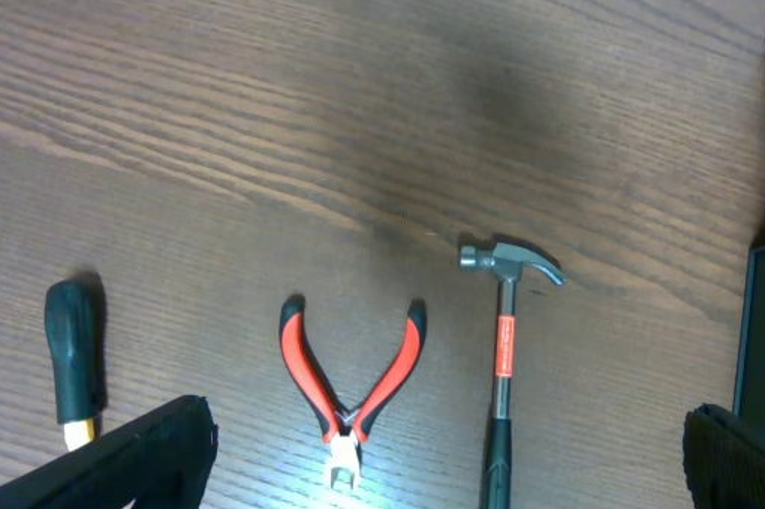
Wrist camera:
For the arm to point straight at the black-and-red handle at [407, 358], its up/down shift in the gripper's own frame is 4.2 in down.
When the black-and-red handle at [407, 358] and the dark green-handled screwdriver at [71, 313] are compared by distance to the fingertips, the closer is the black-and-red handle.
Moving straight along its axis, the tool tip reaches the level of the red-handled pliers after 5.3 in.
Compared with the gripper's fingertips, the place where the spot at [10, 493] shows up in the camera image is lower.
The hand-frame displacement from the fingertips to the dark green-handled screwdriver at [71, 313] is 8.2 in left, 2.8 in down and 5.9 in forward.
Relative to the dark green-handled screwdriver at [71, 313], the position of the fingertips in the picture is lower.
